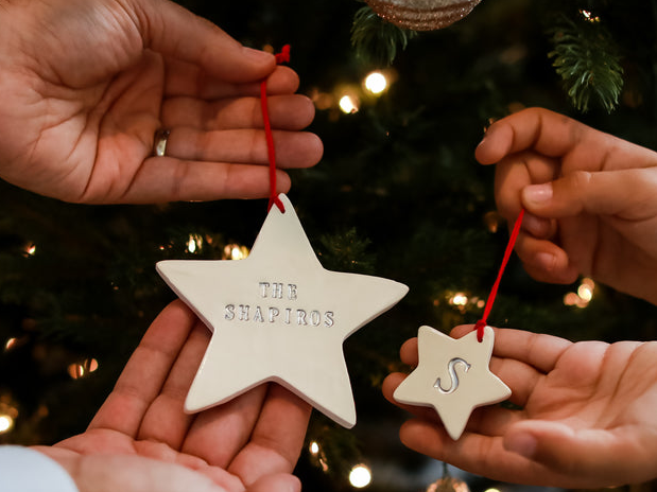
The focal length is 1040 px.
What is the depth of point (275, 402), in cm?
45.6
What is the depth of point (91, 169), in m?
0.469
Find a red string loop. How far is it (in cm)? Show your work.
Location: (268, 134)
Opposite edges: (269, 212), (283, 45)
Size in the image = √((283 - 269)² + (212 - 45)²) = 168 px
Physical size ≈ 7.4 cm
Distance from the camera = focal length · physical size / size in the image = 1040 · 7.4 / 168 = 45.8 cm
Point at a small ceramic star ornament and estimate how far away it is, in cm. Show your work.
Location: (278, 317)
Opposite edges: (161, 276), (393, 305)
Size in the image = √((393 - 161)² + (305 - 276)²) = 234 px
Physical size ≈ 10.2 cm
Distance from the camera = focal length · physical size / size in the image = 1040 · 10.2 / 234 = 45.3 cm
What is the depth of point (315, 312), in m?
0.456
